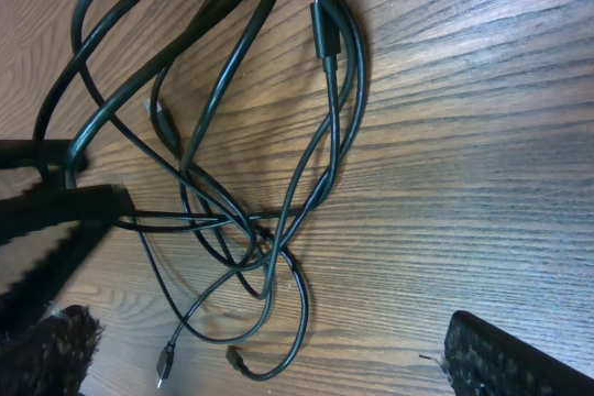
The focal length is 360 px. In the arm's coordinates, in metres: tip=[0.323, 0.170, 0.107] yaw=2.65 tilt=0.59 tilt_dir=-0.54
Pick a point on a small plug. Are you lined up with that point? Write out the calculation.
Small plug: at (164, 364)
Going straight down, the gripper lands at: (402, 191)
Offset right in the picture ≈ -0.231 m
Offset up in the picture ≈ -0.266 m
Picture right, in the arm's axes = (cos(yaw), sin(yaw)) = (cos(2.65), sin(2.65)) = (-0.882, 0.472)
Picture up, in the arm's axes = (-sin(yaw), cos(yaw)) = (-0.472, -0.882)
Move = offset right × picture right + offset up × picture up = -0.231 × (-0.882, 0.472) + (-0.266) × (-0.472, -0.882) = (0.329, 0.126) m
Target = tip + move = (0.323, 0.170) + (0.329, 0.126) = (0.652, 0.296) m
Distance to move = √(0.329² + 0.126²) = 0.352 m
Lined up (within 0.02 m)? 0.352 ≥ 0.02, so no
